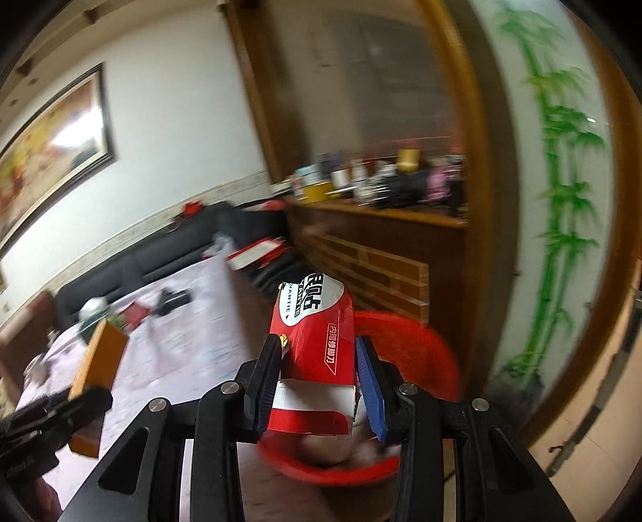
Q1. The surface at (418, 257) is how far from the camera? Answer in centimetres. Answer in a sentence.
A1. The surface at (418, 257) has a depth from the camera of 48.9 cm.

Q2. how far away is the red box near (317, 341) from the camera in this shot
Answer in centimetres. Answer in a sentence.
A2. From where the picture was taken, the red box near (317, 341) is about 11.3 cm away.

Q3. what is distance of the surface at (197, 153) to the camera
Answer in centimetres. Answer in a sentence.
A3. The scene depth at the surface at (197, 153) is 150.2 cm.

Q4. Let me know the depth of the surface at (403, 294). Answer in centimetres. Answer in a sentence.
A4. The image puts the surface at (403, 294) at a depth of 58.6 cm.

